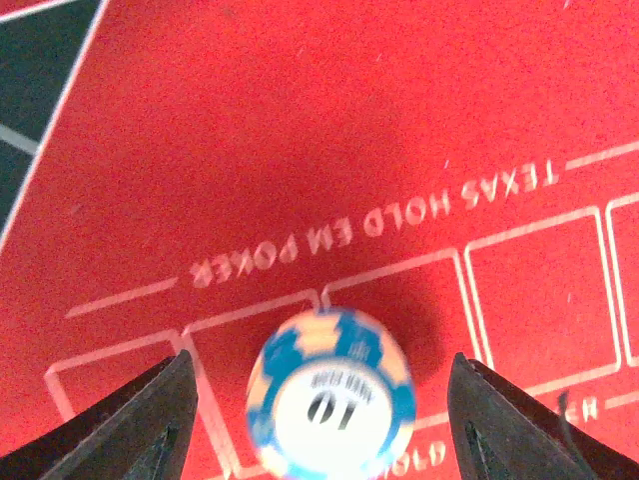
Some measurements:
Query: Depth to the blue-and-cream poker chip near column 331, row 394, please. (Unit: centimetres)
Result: Approximately 9.0 centimetres.
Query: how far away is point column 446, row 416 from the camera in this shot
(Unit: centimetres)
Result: 10.7 centimetres from the camera.
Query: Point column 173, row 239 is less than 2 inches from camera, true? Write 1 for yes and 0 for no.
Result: 0
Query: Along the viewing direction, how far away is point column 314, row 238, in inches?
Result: About 3.8 inches.
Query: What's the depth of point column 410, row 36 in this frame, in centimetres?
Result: I'd say 8.8 centimetres.
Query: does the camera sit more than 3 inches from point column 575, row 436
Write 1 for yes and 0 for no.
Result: 0
